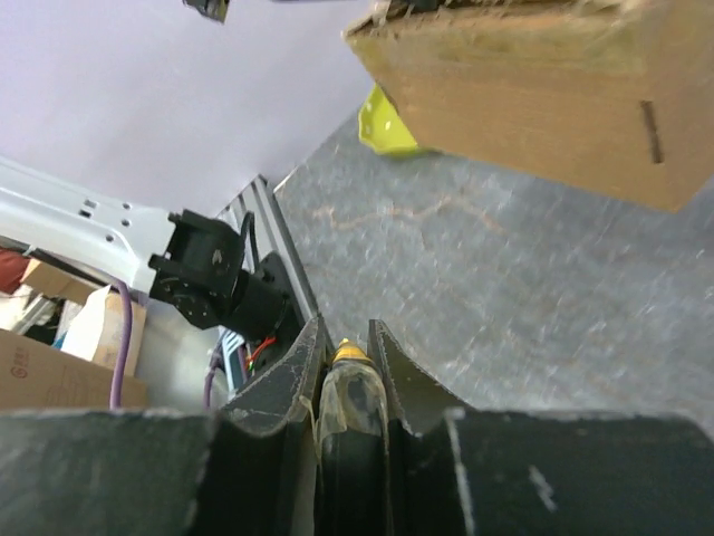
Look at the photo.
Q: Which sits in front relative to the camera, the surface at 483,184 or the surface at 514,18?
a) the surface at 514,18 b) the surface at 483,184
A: a
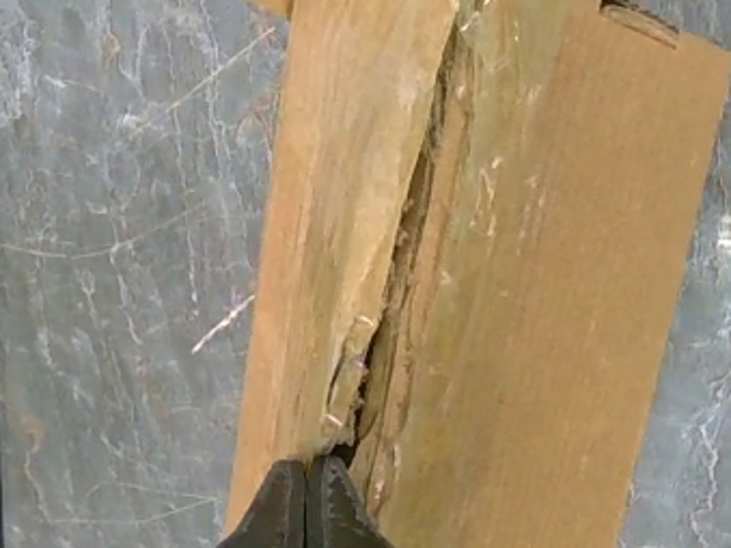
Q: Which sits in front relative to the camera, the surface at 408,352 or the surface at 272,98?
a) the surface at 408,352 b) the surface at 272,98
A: a
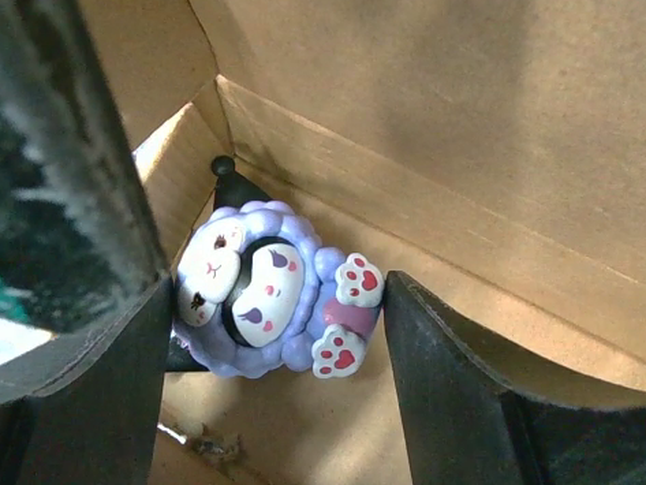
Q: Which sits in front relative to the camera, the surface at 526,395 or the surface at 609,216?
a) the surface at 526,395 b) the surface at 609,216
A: a
